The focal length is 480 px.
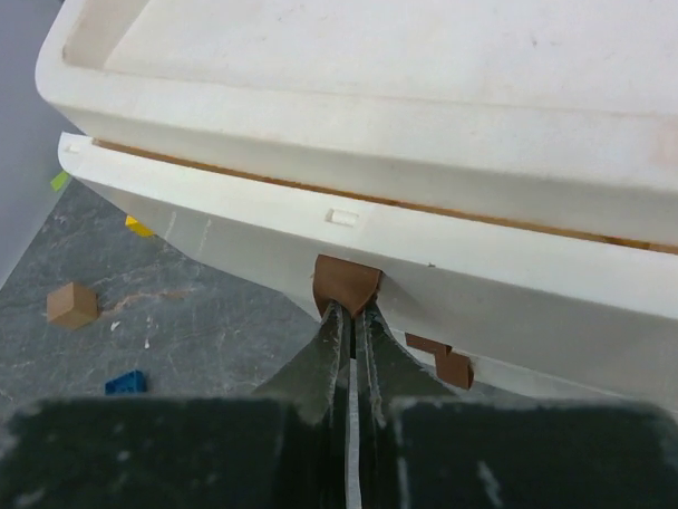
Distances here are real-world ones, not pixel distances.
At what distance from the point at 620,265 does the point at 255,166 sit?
0.095 metres

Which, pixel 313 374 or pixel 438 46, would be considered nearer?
pixel 313 374

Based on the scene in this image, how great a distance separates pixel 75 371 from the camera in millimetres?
448

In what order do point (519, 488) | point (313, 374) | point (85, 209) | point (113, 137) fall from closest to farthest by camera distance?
point (519, 488) → point (313, 374) → point (113, 137) → point (85, 209)

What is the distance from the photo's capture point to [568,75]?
11.6cm

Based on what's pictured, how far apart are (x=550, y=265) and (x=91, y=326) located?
0.464 m

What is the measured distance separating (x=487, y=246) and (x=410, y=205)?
24 millimetres

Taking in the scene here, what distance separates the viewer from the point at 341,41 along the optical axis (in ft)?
0.483

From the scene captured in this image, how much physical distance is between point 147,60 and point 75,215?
43.6 centimetres

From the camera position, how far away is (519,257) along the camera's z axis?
102 millimetres

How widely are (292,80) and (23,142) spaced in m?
0.593

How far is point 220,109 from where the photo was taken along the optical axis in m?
0.132

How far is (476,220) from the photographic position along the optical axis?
113 mm

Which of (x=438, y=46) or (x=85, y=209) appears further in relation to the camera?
(x=85, y=209)

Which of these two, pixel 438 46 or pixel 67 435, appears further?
pixel 438 46

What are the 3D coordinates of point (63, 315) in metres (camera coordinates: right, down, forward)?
(-0.250, 0.055, 0.446)

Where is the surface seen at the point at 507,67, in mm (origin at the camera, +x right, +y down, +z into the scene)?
(44, -48, 123)

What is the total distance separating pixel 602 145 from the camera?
0.087 meters

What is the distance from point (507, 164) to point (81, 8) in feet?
0.548

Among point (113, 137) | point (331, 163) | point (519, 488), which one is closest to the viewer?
point (519, 488)

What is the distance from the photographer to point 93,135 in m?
0.174

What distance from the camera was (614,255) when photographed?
9.4 cm

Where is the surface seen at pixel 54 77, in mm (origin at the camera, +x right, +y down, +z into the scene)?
(-98, -61, 169)
